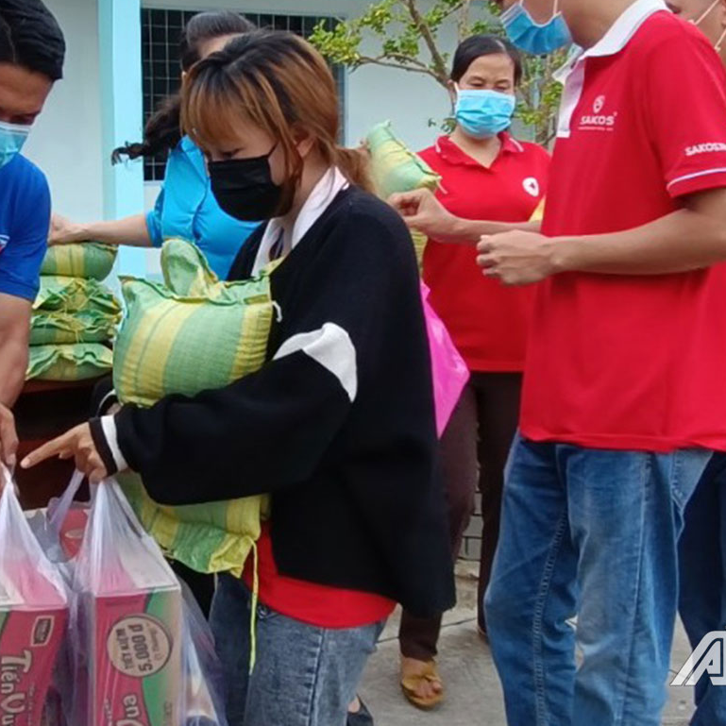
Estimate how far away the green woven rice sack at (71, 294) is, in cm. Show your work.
Endpoints: (34, 300), (120, 306)
Actual size ≈ 23.4 cm
Apparent size = √((120 - 34)² + (306 - 300)²) = 86 px
Focal length ≈ 1150 px
Distance from the camera = focal length · actual size / apparent size = 1150 · 23.4 / 86 = 312.9 cm
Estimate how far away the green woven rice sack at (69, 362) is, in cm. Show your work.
Endpoints: (28, 365), (112, 360)
Actual size ≈ 22.2 cm
Apparent size = √((112 - 28)² + (365 - 360)²) = 84 px
Distance from the camera = focal length · actual size / apparent size = 1150 · 22.2 / 84 = 303.9 cm
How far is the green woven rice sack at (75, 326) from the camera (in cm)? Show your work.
Endpoints: (30, 327), (116, 327)
Actual size ≈ 23.2 cm
Apparent size = 116 - 30 = 86 px
Distance from the camera = focal length · actual size / apparent size = 1150 · 23.2 / 86 = 310.2 cm
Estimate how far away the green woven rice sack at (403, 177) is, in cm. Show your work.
Endpoints: (364, 138), (428, 240)
Actual size ≈ 31.6 cm
Apparent size = √((428 - 364)² + (240 - 138)²) = 120 px
Distance from the camera = focal length · actual size / apparent size = 1150 · 31.6 / 120 = 302.8 cm
